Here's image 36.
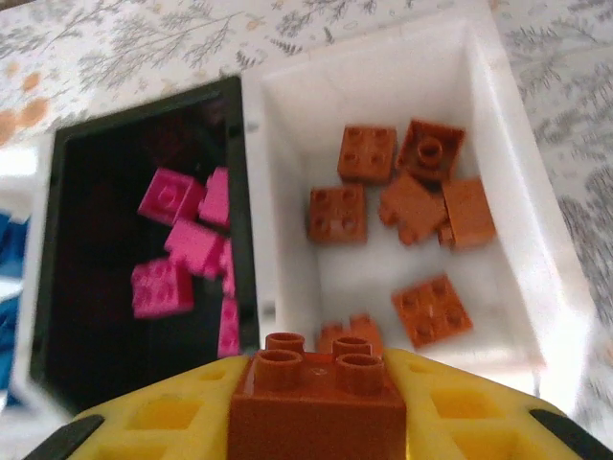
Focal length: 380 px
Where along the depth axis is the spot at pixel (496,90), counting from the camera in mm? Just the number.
155
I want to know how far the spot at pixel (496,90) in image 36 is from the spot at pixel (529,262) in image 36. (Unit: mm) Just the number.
72
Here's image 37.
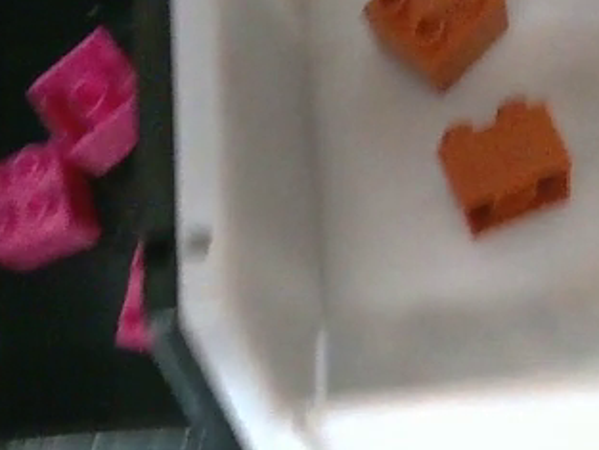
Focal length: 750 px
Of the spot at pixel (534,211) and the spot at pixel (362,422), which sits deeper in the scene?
spot at pixel (534,211)
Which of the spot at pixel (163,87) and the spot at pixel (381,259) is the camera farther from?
spot at pixel (381,259)
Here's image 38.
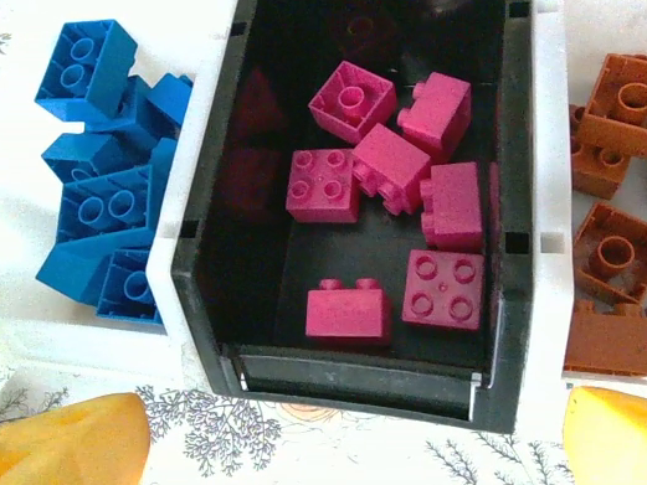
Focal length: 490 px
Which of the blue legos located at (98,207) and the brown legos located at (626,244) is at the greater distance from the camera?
blue legos
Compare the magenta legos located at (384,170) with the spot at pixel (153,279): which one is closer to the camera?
spot at pixel (153,279)
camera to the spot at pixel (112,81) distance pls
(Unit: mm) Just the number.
244
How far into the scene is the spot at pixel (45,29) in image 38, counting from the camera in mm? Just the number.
250
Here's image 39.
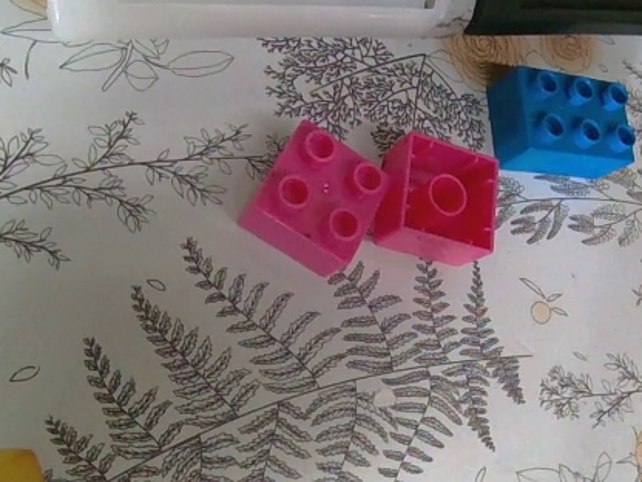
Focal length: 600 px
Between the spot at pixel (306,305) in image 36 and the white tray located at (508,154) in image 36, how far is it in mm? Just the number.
113
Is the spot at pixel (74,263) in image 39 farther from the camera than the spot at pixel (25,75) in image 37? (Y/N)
N
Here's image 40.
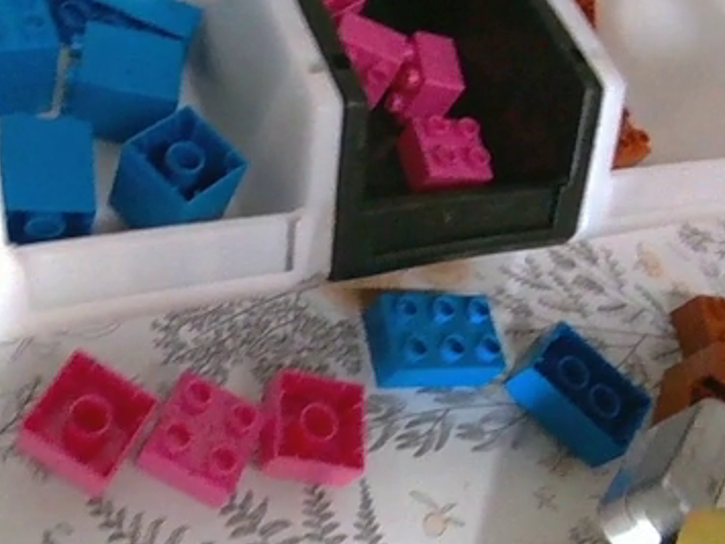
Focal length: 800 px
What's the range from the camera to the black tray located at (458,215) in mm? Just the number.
315
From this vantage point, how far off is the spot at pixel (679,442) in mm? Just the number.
191
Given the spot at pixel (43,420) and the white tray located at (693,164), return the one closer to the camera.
spot at pixel (43,420)
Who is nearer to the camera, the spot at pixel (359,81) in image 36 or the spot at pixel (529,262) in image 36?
spot at pixel (529,262) in image 36
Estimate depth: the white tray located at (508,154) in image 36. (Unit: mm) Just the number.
149
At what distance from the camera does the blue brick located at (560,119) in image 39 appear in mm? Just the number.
202
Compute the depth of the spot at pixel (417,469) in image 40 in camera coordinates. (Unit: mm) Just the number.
299
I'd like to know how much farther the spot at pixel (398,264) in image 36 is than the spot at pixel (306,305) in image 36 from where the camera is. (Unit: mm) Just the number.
32
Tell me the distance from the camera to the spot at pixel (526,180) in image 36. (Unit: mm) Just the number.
142
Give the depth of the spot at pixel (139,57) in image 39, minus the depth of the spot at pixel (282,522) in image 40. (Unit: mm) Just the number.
-87
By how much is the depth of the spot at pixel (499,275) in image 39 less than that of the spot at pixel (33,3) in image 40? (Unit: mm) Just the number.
73
